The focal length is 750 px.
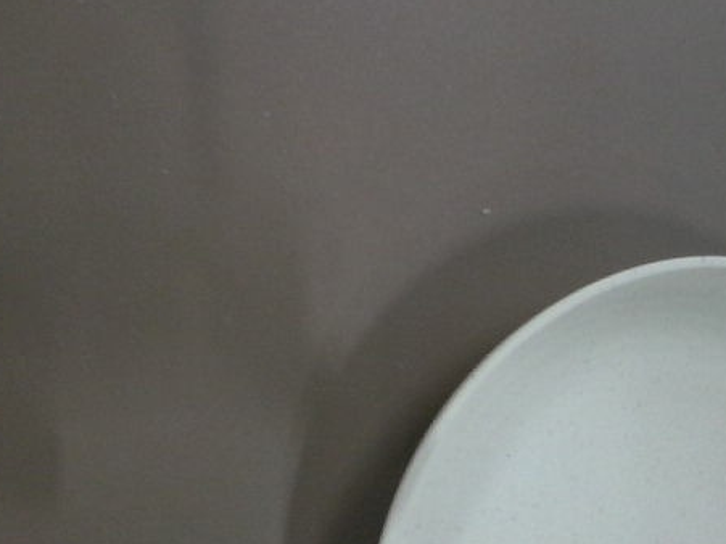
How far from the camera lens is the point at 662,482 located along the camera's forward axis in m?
0.237

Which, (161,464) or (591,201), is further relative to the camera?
(591,201)

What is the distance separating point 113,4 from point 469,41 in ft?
0.315

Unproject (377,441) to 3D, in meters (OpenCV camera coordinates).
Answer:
(0.004, 0.048, 0.212)

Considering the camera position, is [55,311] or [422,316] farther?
[422,316]

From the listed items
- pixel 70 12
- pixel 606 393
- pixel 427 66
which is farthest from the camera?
pixel 606 393

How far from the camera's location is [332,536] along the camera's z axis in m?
0.210

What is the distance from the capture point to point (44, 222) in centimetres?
18.5

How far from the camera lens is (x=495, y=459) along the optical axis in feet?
0.716

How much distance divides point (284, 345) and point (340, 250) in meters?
0.030

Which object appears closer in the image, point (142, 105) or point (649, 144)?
point (142, 105)

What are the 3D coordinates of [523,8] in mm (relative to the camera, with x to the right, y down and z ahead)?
(47, -76, 214)

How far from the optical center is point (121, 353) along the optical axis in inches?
7.54

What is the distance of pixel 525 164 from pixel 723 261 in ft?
0.213

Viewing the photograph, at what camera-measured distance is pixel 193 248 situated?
19.4 centimetres

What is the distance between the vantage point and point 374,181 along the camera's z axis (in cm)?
20.6

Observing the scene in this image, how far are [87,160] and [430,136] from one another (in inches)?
3.60

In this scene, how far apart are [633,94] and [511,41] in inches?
1.71

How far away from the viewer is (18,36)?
18.0 cm

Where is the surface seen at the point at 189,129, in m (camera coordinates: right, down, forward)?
(-0.045, -0.037, 0.192)

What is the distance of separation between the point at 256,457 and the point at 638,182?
0.459 ft

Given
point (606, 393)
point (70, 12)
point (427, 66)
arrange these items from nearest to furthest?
point (70, 12) < point (427, 66) < point (606, 393)

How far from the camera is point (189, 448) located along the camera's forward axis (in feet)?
0.647
